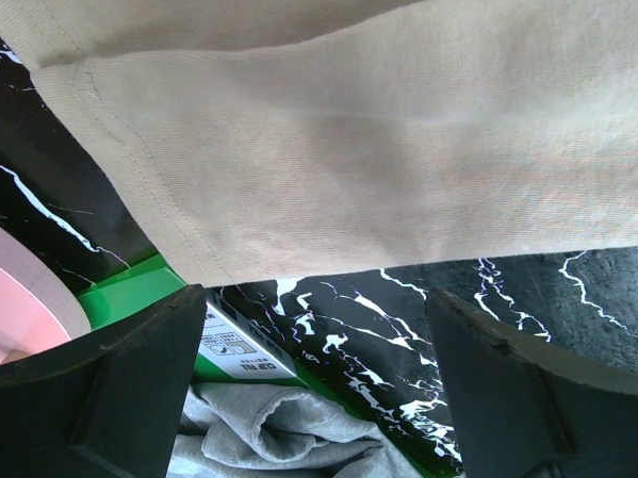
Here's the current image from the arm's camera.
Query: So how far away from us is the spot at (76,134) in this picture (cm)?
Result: about 13.6cm
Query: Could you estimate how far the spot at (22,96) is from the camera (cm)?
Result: about 15.0cm
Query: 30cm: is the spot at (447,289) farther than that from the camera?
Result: nope
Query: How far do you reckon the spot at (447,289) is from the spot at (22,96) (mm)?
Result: about 177mm
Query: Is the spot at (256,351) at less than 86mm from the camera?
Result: nope
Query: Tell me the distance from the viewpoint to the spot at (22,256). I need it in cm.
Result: about 19.2cm
